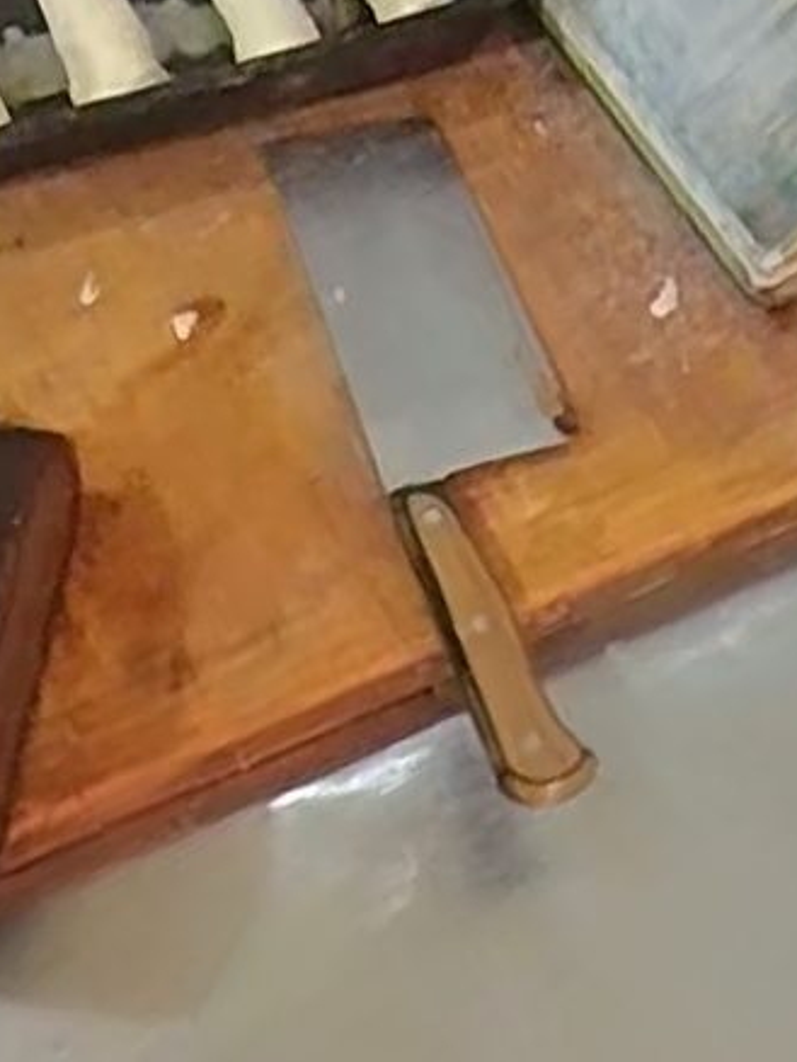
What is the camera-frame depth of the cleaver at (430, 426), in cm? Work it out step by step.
Edge pixels: (355, 125), (587, 785)
Real size parallel to the image plane ≈ 25.2 cm
Size in pixels = √((587 − 355)² + (785 − 125)²) = 700 px
Focal length ≈ 1610 px
Distance = focal length × real size ÷ size in pixels = 1610 × 25.2 ÷ 700 = 58.0 cm
